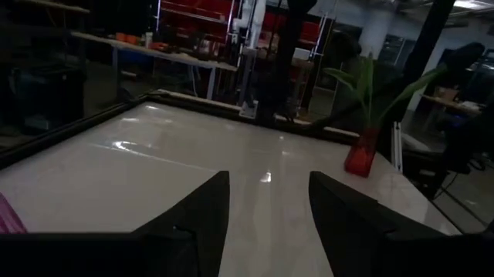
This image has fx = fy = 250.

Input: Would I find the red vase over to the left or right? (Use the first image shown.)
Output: right
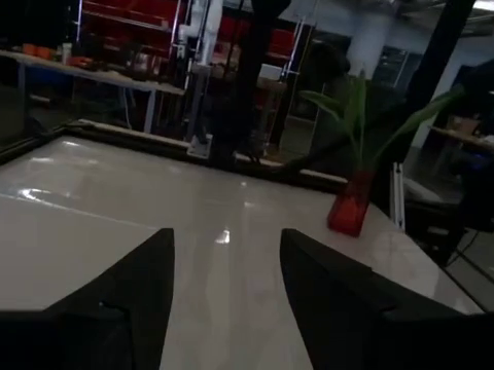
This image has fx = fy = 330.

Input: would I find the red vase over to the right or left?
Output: right
